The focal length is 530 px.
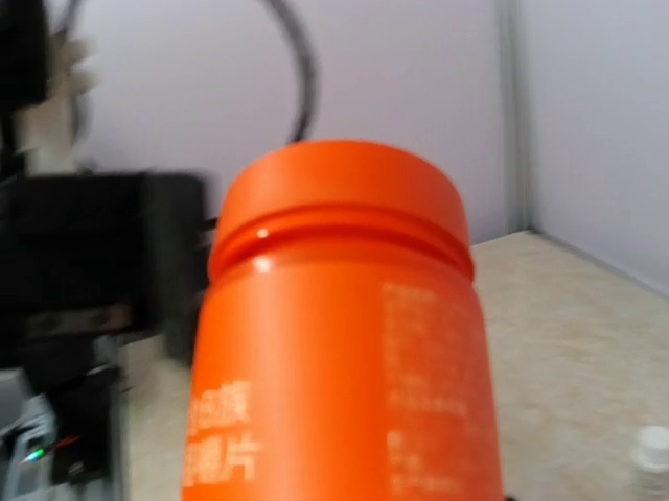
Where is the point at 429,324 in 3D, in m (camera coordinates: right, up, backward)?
(0.014, -0.010, -0.072)

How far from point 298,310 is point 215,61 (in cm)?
70.1

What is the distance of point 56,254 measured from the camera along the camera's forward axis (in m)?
0.169

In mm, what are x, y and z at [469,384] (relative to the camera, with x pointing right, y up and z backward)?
(20, -19, -72)

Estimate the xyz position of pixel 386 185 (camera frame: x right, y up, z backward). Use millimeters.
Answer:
(9, 10, -84)

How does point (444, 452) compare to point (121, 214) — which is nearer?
point (444, 452)

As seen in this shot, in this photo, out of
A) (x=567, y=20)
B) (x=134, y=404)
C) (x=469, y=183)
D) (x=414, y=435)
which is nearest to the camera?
(x=414, y=435)

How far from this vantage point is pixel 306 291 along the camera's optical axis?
7.3 centimetres

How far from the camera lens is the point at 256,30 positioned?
70.7cm

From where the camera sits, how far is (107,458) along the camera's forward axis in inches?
20.29

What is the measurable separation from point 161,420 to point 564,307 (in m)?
0.529

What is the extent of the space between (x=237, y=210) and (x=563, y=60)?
0.826 m

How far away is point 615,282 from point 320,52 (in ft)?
1.780

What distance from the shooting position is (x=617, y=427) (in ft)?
1.529

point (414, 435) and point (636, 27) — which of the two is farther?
point (636, 27)

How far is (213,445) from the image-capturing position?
0.223ft

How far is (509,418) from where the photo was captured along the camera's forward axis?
50.7cm

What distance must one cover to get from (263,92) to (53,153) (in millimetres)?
597

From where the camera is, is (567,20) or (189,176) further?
(567,20)

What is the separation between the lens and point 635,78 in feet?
2.120

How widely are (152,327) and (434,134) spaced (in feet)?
2.460

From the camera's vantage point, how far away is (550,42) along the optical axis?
2.555 feet

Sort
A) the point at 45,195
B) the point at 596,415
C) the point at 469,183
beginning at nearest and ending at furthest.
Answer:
the point at 45,195
the point at 596,415
the point at 469,183
